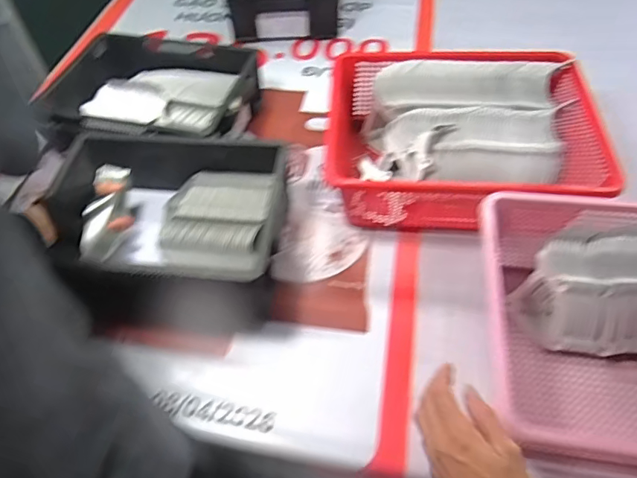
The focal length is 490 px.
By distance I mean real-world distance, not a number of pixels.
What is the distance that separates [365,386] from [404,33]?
3.162ft

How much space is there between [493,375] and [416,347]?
96 millimetres

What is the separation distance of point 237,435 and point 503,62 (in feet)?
2.303

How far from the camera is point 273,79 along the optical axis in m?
1.008

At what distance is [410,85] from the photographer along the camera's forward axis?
83.1 centimetres

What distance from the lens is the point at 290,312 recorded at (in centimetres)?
69.2

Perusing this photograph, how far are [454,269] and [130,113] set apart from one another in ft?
2.122

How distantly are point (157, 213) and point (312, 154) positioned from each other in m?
0.287

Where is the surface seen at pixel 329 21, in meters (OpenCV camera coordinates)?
(0.023, -0.488, 1.103)

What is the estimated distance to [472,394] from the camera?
1.452ft

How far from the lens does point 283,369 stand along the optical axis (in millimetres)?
643

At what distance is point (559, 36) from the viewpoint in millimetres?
1443

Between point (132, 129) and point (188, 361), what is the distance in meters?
0.392

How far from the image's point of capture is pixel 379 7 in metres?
1.195

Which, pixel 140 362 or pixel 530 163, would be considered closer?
pixel 140 362

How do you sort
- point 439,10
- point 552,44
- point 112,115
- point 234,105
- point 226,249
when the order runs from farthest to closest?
point 552,44
point 439,10
point 112,115
point 234,105
point 226,249

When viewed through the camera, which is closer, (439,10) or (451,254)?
(451,254)

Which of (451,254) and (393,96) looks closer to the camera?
(451,254)

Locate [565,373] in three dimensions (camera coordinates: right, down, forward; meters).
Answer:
(0.301, 0.165, 0.625)

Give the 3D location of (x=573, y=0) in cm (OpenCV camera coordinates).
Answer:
(67.4, -63.4, 135.8)

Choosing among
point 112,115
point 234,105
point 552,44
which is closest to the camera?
point 234,105

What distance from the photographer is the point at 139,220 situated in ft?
2.609

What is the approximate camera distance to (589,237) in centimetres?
64.4
